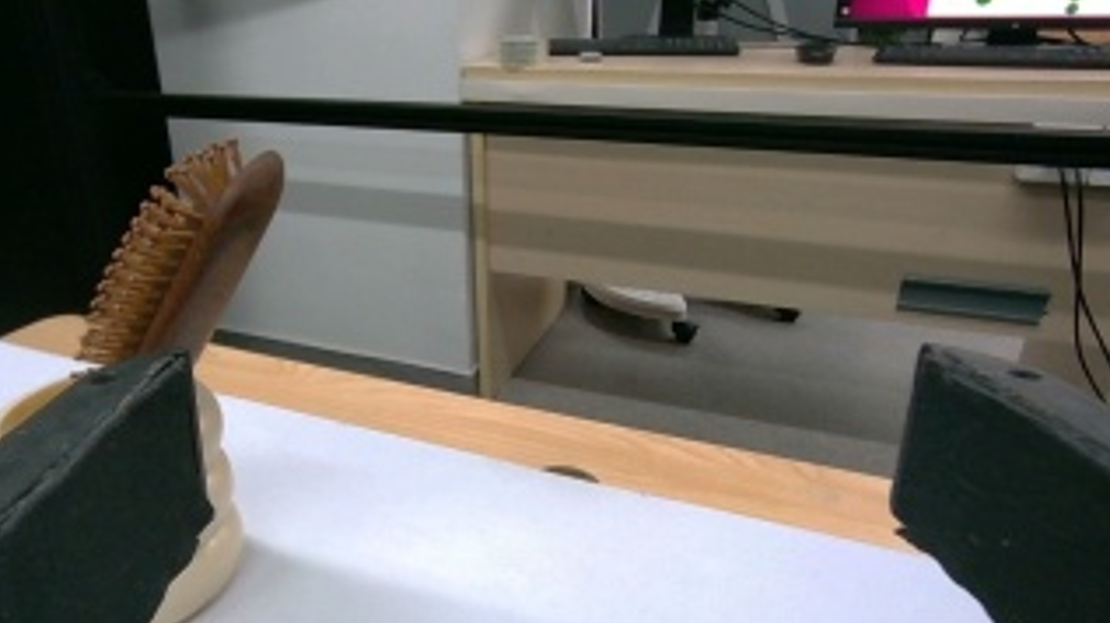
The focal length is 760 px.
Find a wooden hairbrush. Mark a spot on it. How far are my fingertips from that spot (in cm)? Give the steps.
Where the fingertips would meet: at (541, 372), depth ~ 11.2 cm
Wooden hairbrush: at (180, 257), depth ~ 27.4 cm
Forward = object depth - fingertip depth = 27.4 - 11.2 = 16.2 cm
Right of the fingertips ~ -11.7 cm
Down from the fingertips ~ -3.2 cm
Straight-line distance = sqrt(forward**2 + right**2 + down**2) = sqrt(16.2**2 + (-11.7)**2 + (-3.2)**2) = 20.2 cm
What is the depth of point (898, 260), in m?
1.288
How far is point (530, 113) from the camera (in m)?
1.111
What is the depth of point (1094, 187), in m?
1.127
